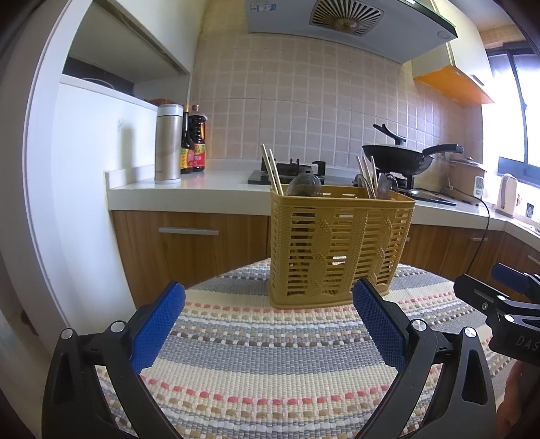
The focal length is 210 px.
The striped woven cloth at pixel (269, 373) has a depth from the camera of 158 millimetres.
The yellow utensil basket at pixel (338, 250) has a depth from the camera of 224 millimetres.
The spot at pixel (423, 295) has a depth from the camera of 251 millimetres.
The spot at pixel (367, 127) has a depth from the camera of 918 millimetres.
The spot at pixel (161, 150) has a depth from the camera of 438 millimetres.
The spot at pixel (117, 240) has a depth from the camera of 436 millimetres.
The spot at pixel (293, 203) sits 202 millimetres from the camera.
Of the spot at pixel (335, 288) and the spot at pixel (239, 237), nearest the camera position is the spot at pixel (335, 288).
